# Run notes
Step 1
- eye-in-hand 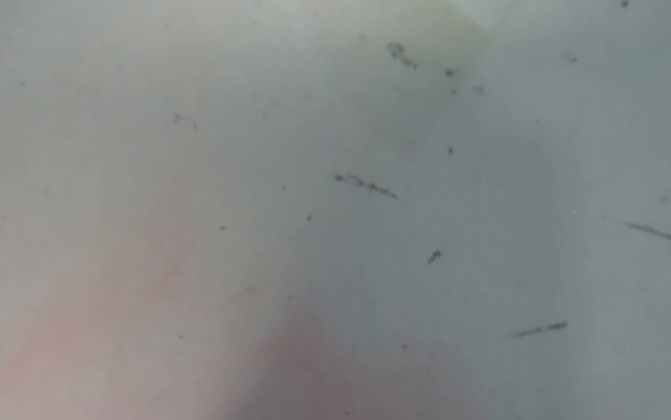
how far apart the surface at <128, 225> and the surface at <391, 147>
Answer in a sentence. Taking depth into account, the surface at <128, 225> and the surface at <391, 147> are 50 millimeters apart.
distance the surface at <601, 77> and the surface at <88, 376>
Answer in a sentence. The distance of the surface at <601, 77> from the surface at <88, 376> is about 105 millimeters.
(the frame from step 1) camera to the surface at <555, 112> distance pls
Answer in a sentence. The surface at <555, 112> lies at roughly 92 millimeters from the camera.
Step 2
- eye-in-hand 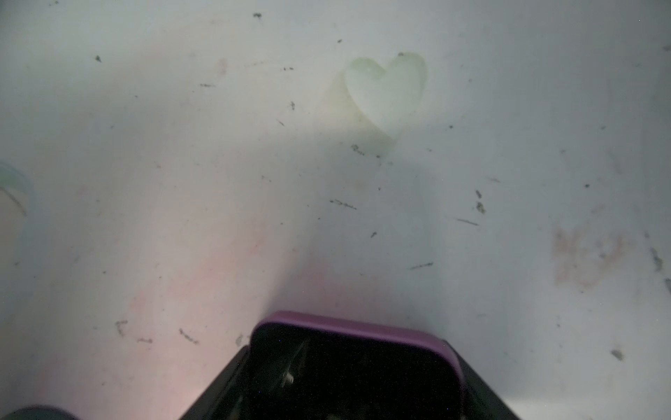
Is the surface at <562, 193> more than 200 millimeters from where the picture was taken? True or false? False
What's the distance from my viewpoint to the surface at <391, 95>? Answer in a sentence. From the lens, the surface at <391, 95> is about 98 millimeters away.
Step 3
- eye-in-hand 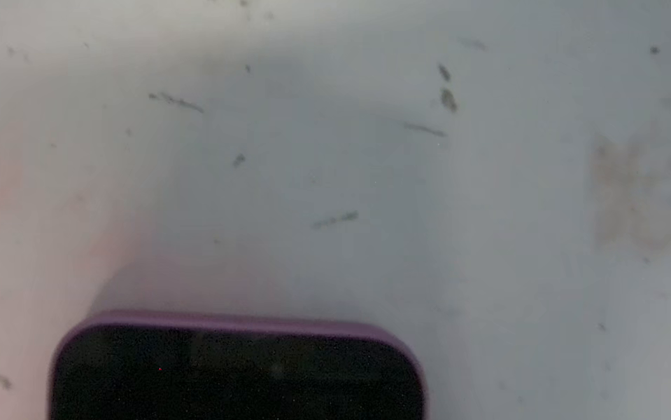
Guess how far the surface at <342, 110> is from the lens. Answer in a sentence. In this image, the depth of the surface at <342, 110> is roughly 100 millimeters.
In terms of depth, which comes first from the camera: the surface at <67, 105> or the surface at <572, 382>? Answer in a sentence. Measured from the camera, the closer of the surface at <67, 105> and the surface at <572, 382> is the surface at <67, 105>.
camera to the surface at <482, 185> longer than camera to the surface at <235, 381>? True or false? True
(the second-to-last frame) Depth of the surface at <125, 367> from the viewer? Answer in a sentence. The scene depth at the surface at <125, 367> is 102 millimeters.
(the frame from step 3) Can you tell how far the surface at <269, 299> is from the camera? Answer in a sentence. The camera is separated from the surface at <269, 299> by 97 millimeters.
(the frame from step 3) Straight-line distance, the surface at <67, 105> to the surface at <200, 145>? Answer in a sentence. A straight line from the surface at <67, 105> to the surface at <200, 145> would be 29 millimeters long.
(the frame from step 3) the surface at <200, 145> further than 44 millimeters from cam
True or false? True
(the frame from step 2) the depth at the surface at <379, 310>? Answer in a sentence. The camera is separated from the surface at <379, 310> by 97 millimeters.
